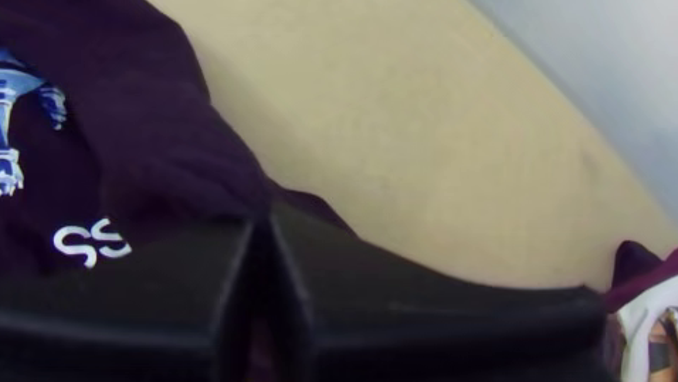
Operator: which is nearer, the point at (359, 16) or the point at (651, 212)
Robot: point at (359, 16)
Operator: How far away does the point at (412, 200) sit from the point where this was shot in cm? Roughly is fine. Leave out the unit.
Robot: 35
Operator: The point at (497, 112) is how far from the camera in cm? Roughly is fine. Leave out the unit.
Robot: 40
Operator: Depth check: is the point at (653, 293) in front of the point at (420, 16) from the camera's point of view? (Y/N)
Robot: Y
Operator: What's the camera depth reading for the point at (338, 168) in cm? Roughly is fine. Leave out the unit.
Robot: 34
